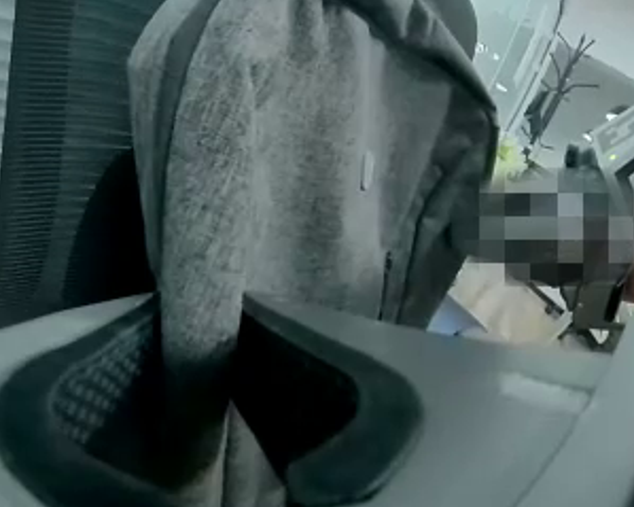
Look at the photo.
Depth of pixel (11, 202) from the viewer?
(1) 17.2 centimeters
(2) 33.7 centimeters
1

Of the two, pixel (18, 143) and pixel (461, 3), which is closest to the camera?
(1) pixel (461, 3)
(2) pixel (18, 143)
2

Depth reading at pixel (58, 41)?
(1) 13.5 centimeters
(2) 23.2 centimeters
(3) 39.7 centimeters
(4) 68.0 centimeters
1

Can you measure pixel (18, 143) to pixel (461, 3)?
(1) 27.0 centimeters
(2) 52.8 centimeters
2

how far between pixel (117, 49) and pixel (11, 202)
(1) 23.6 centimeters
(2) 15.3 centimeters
2

